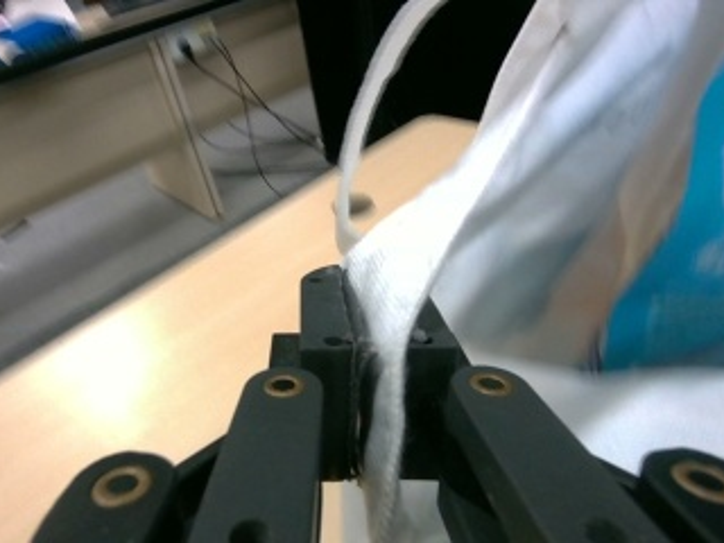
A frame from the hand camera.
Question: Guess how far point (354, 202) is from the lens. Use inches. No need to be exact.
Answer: It's about 24 in away.

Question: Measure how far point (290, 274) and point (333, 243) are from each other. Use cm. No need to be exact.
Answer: It comes to 7 cm.

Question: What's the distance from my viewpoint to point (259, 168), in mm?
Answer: I'd say 2321 mm.

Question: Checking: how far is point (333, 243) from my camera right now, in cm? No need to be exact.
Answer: Maybe 54 cm.

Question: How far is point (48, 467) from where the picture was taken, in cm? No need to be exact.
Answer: Point (48, 467) sits about 35 cm away.

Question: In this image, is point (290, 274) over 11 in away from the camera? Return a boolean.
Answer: True

